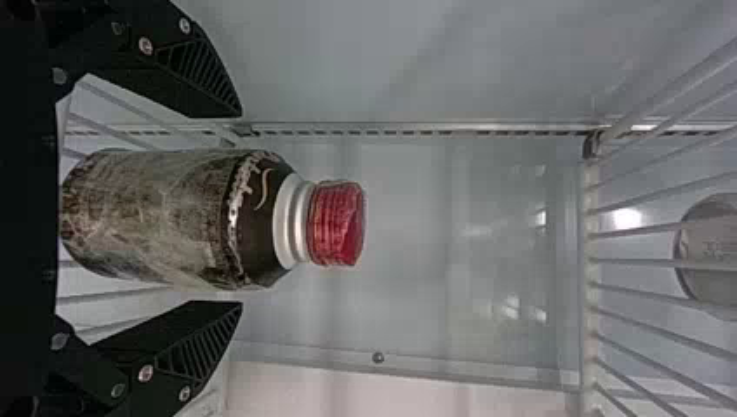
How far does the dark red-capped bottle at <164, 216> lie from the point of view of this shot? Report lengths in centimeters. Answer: 14.9 centimeters.
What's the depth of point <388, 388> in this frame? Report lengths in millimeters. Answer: 288 millimeters.
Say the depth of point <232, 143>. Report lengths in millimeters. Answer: 315 millimeters.
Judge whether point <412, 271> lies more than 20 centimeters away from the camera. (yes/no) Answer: Yes.
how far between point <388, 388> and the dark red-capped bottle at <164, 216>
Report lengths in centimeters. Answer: 21.5 centimeters.
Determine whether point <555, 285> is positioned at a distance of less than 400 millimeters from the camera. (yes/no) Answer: Yes.
